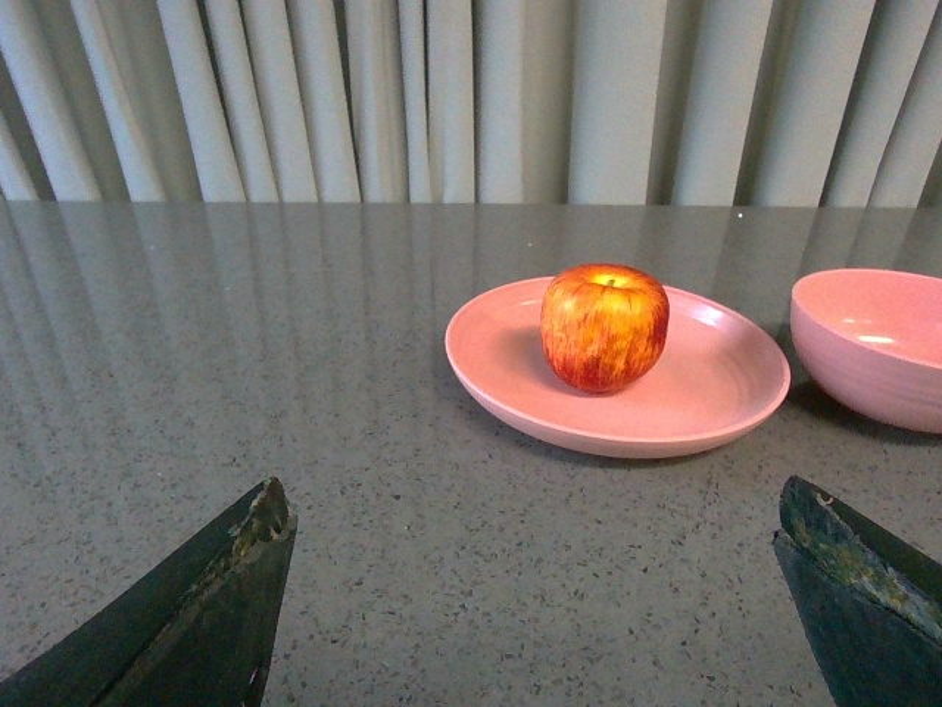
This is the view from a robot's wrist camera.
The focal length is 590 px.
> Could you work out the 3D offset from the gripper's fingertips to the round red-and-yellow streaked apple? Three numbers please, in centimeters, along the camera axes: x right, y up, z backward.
(5.9, 4.6, -19.2)
